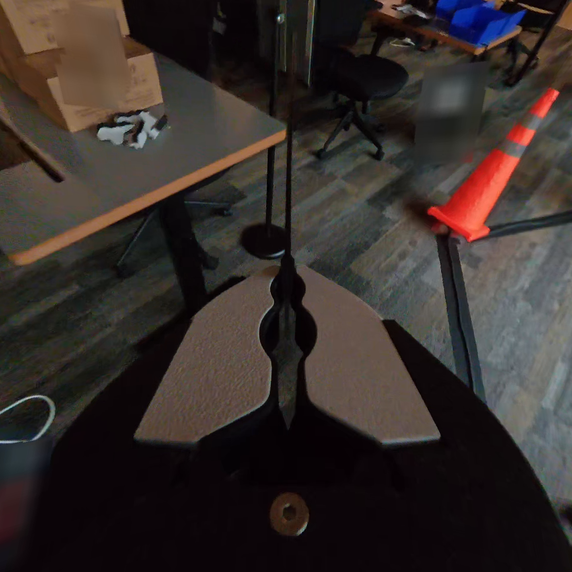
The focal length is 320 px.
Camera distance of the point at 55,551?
4.8cm
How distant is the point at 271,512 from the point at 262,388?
2.7cm
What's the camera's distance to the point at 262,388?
7.4cm
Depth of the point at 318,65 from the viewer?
200.9cm
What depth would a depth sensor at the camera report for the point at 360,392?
7.3cm
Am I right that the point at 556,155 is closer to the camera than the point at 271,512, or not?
No
